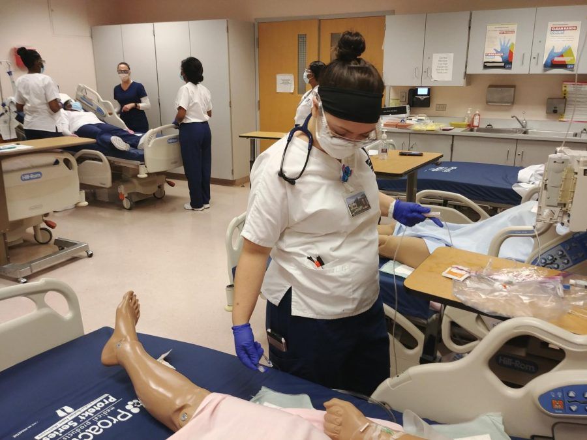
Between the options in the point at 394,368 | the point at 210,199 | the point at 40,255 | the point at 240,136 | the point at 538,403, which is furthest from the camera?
the point at 210,199

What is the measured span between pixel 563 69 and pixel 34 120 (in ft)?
17.2

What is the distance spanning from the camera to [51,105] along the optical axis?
457cm

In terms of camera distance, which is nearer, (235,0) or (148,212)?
(148,212)

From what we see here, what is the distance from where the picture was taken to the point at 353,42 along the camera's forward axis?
221 cm

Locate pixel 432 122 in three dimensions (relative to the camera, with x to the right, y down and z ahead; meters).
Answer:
(1.61, -1.13, 5.50)

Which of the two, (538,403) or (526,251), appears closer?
(538,403)

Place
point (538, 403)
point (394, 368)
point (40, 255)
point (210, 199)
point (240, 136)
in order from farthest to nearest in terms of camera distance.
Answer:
point (210, 199)
point (240, 136)
point (40, 255)
point (394, 368)
point (538, 403)

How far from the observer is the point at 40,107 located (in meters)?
4.61

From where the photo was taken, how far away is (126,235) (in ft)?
15.0

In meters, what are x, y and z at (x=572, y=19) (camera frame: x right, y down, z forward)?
(2.69, -1.94, 4.58)

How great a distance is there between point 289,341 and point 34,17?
6.26 m

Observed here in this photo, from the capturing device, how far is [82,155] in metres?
5.20

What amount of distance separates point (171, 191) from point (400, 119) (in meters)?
3.06

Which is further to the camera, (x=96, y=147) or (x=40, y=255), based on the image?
(x=96, y=147)

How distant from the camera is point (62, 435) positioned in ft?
4.72

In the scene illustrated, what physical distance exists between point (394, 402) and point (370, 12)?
524 cm

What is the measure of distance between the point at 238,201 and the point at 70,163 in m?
2.21

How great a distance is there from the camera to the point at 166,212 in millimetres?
5336

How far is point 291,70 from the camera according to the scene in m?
6.27

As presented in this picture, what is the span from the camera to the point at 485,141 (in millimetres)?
5020

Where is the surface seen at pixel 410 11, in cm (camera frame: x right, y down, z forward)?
(136, -243, 553)

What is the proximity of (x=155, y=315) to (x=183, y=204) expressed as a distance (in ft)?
9.15
